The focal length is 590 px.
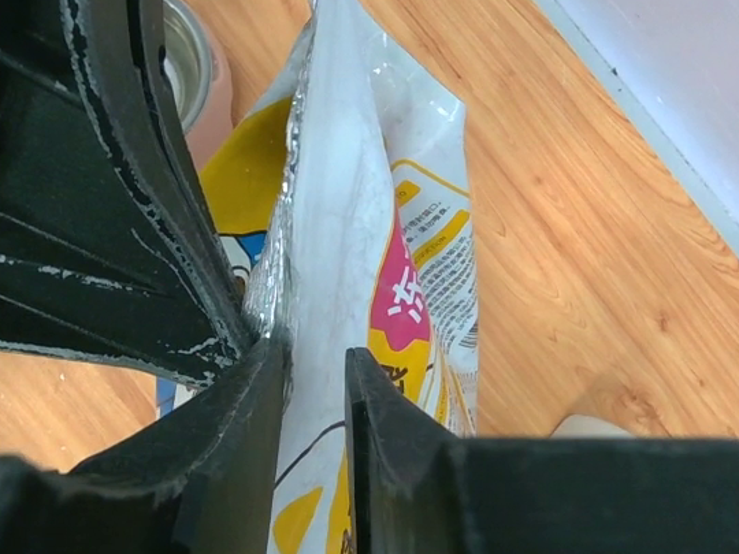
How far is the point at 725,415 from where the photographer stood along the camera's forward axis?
1.562ft

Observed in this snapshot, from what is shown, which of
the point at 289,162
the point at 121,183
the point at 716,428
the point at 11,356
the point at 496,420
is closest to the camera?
the point at 121,183

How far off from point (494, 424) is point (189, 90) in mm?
319

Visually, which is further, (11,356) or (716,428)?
(716,428)

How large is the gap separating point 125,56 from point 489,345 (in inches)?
15.05

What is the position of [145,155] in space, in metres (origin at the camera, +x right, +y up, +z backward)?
(-0.042, 0.023, -0.108)

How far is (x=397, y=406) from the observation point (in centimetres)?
10.0

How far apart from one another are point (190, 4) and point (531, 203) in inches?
11.90

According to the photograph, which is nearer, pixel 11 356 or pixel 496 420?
pixel 11 356

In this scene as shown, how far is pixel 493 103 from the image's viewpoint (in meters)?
0.473

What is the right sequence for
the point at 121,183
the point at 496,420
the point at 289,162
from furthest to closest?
the point at 496,420 → the point at 289,162 → the point at 121,183

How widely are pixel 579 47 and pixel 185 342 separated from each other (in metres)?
0.480

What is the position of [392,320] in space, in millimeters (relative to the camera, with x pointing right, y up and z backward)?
(7, -14, -190)

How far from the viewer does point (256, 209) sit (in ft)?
0.738

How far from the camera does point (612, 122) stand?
490 millimetres

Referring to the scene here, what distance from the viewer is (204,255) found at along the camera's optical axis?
0.127m

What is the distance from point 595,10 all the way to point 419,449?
1.665 feet

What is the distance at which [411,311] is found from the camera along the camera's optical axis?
196 millimetres

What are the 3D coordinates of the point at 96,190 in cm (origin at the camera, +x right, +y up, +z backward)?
(-5.3, 1.7, -11.1)

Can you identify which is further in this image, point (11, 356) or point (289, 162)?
point (11, 356)

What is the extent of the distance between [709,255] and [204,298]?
0.479m

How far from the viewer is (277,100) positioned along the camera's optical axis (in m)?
0.199

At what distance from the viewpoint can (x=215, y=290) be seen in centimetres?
13.0
